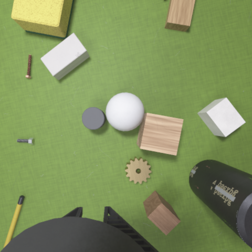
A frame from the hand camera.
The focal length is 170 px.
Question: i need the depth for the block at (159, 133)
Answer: ~9.4 in

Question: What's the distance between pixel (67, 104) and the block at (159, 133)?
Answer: ~6.1 in

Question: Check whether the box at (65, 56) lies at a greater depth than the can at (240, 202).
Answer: yes

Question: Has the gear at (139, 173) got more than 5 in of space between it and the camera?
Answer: yes

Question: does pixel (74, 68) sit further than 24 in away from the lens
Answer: no

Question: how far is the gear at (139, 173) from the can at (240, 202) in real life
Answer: ~5.2 in

